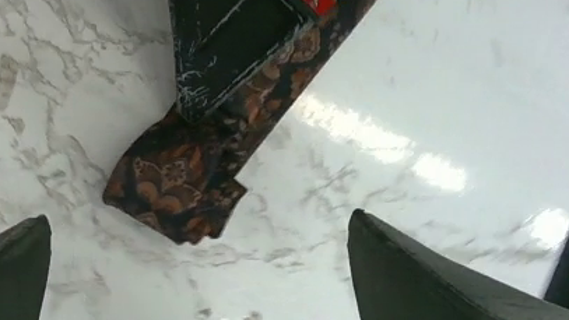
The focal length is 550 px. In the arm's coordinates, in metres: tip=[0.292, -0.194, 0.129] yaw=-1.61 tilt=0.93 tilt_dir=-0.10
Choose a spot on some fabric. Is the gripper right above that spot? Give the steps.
Fabric: pixel (175, 182)
Where the gripper would land: (185, 213)
Gap right in the image ≈ -0.005 m
Gap up in the image ≈ 0.014 m
Image right, in the arm's axes = (cos(yaw), sin(yaw)) = (cos(-1.61), sin(-1.61)) = (-0.039, -0.999)
Image up, in the arm's axes = (-sin(yaw), cos(yaw)) = (0.999, -0.039)
Move = gap right × image right + gap up × image up = -0.005 × (-0.039, -0.999) + 0.014 × (0.999, -0.039) = (0.014, 0.004) m
New position = tip + move = (0.292, -0.194) + (0.014, 0.004) = (0.306, -0.190) m
Length of the move = √(0.014² + 0.004²) = 0.015 m
Lined up (within 0.02 m)? 0.015 < 0.02, so yes
